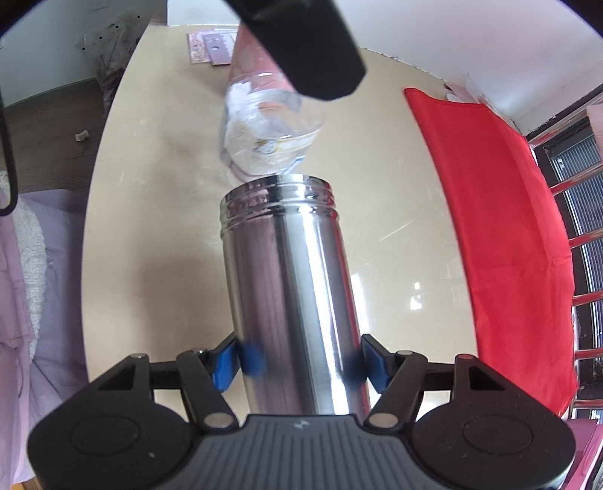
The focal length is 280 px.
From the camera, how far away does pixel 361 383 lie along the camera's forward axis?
11.0cm

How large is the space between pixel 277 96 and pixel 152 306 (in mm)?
190

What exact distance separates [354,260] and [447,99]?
17.00 inches

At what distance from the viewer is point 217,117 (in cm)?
25.5

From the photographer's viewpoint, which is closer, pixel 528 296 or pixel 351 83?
pixel 351 83

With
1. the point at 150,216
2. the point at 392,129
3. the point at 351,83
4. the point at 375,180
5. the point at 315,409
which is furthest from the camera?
the point at 392,129

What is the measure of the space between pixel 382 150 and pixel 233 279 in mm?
285

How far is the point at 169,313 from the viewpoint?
20.4cm

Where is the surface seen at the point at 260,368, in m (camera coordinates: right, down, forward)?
(-0.017, 0.038, 0.105)

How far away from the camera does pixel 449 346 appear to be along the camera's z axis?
11.17 inches

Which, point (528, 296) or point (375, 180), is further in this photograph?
point (528, 296)

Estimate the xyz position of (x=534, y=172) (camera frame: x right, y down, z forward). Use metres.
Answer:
(0.484, -0.207, 0.408)

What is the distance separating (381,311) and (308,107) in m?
0.195

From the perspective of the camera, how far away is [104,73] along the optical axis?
648 millimetres

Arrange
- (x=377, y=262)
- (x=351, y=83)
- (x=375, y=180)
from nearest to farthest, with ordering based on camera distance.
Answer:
1. (x=351, y=83)
2. (x=377, y=262)
3. (x=375, y=180)

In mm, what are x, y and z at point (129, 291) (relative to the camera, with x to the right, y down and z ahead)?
(-141, 16, 196)

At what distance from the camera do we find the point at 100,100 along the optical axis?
828 millimetres

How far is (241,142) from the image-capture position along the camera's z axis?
0.174 meters

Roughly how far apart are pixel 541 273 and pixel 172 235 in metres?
0.518

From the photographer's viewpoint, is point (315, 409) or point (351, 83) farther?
point (315, 409)

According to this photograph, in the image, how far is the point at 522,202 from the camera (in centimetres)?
35.1

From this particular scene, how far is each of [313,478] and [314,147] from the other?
0.982 ft

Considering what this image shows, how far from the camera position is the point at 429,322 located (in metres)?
0.280
